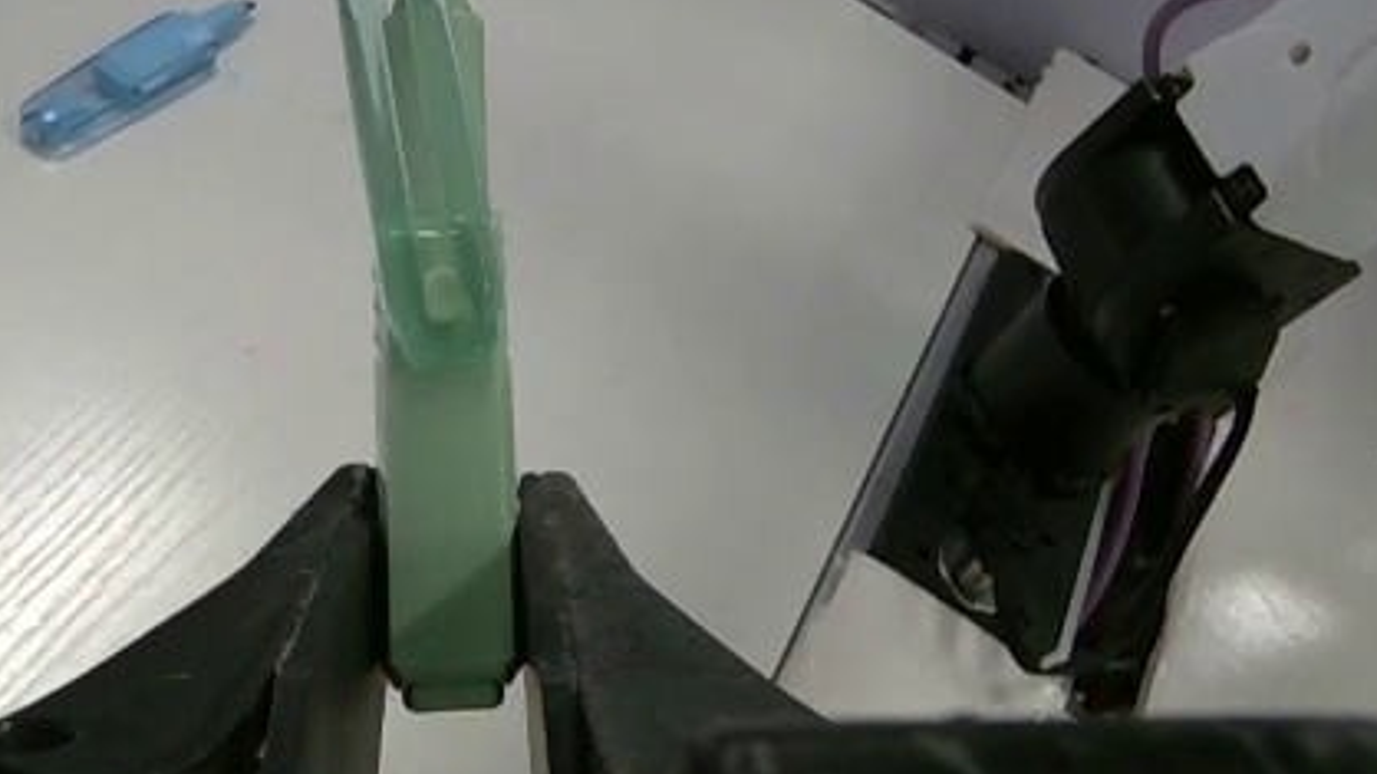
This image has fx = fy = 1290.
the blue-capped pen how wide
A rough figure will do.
3 cm
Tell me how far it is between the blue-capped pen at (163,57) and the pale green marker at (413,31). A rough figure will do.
38 cm
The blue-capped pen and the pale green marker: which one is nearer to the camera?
The pale green marker
